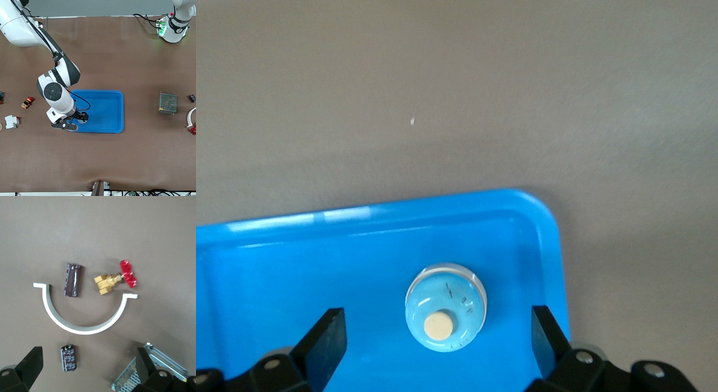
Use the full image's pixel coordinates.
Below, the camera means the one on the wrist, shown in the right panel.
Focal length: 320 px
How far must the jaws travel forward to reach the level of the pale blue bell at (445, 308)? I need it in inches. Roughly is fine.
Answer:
2 in.
